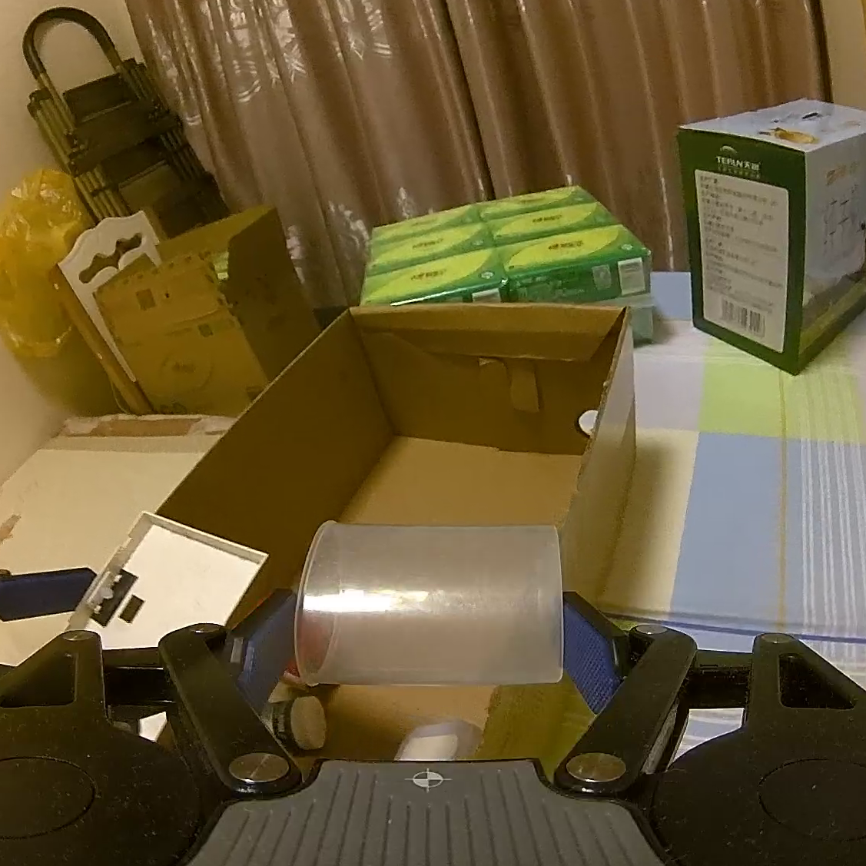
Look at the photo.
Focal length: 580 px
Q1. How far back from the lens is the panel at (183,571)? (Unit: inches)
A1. Around 8.8 inches.

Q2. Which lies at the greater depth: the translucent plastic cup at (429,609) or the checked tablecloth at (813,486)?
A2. The checked tablecloth lies farther out.

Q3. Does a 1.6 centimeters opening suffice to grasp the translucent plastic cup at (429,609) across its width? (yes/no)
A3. no

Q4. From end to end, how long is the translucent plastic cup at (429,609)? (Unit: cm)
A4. 6.3 centimeters end to end.

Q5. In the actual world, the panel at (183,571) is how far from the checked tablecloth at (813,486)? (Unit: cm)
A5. ~39.9 centimeters

